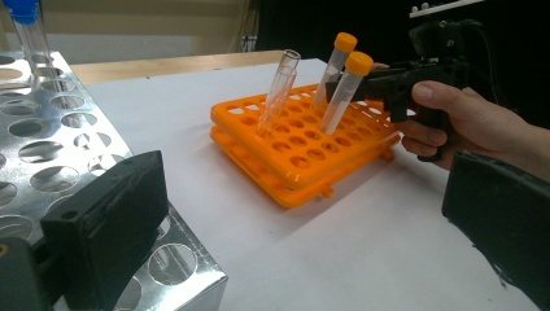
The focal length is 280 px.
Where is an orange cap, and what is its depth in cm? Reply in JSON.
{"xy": [359, 61], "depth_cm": 22.9}
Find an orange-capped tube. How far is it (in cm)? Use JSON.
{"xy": [344, 42], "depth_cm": 27.9}
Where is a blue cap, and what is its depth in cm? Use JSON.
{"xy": [21, 17], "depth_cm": 17.2}
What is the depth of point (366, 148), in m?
0.28
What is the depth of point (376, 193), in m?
0.31
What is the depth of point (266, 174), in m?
0.25
